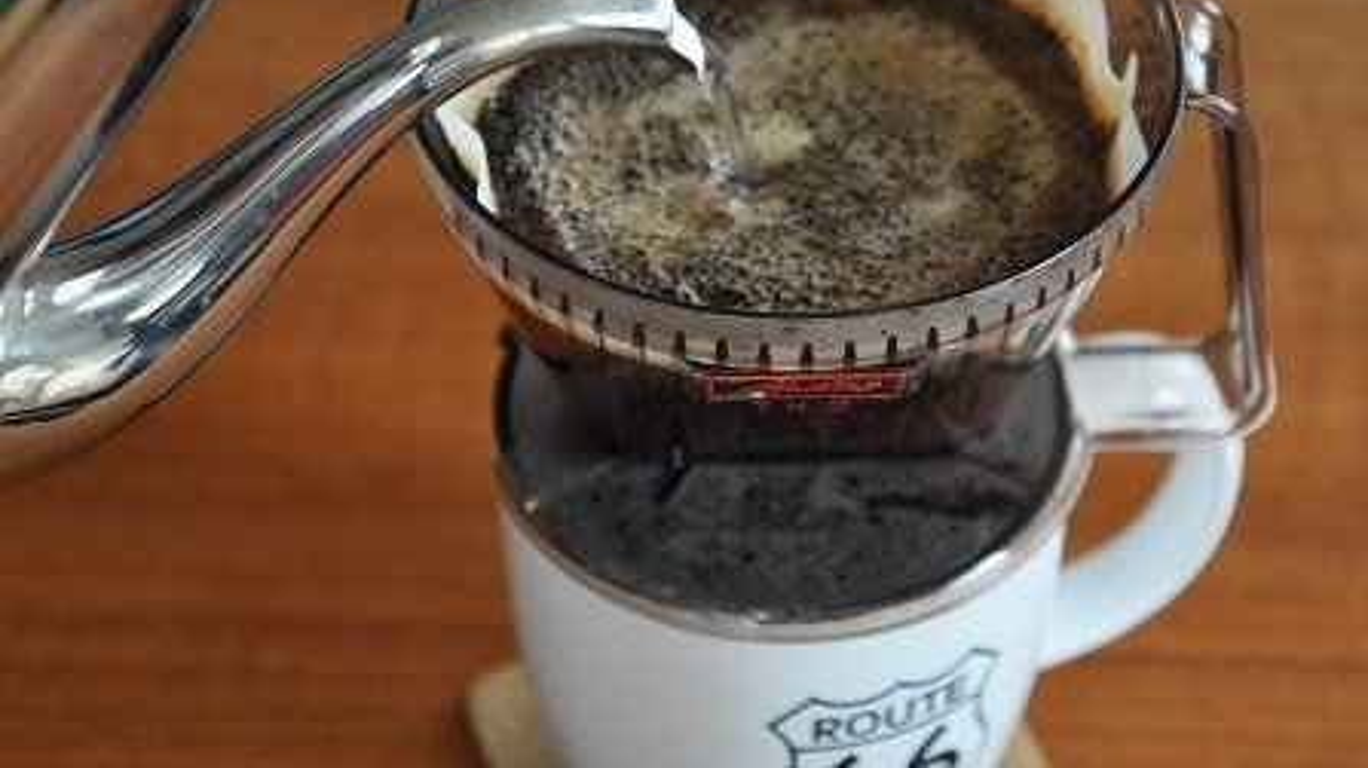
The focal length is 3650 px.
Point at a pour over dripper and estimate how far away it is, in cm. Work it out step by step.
Location: (895, 335)
Edges: (411, 10), (1256, 212)
Size in pixels = sqrt((1256 - 411)**2 + (212 - 10)**2) = 869 px
Real size ~ 12.6 cm
Depth = focal length * real size / size in pixels = 3650 * 12.6 / 869 = 52.9 cm
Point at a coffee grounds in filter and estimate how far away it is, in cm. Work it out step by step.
Location: (833, 126)
Edges: (491, 169), (1097, 120)
Size in pixels = sqrt((1097 - 491)**2 + (169 - 120)**2) = 608 px
Real size ~ 9.1 cm
Depth = focal length * real size / size in pixels = 3650 * 9.1 / 608 = 54.6 cm
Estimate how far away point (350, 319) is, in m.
0.664
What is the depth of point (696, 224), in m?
0.531
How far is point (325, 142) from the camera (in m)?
0.489
